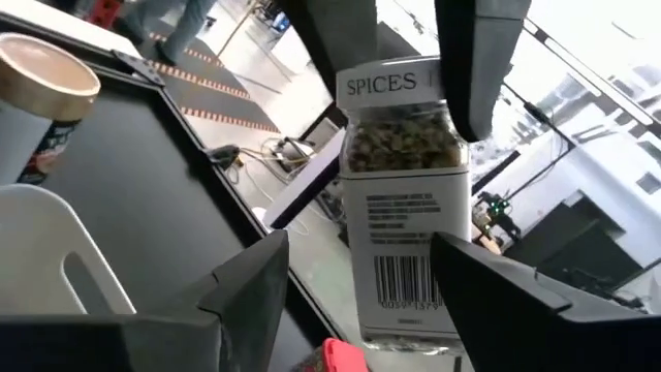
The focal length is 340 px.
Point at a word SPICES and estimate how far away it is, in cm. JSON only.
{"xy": [398, 87], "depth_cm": 10.1}
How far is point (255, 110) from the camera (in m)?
3.488
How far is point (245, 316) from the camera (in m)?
0.064
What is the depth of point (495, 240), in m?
2.552
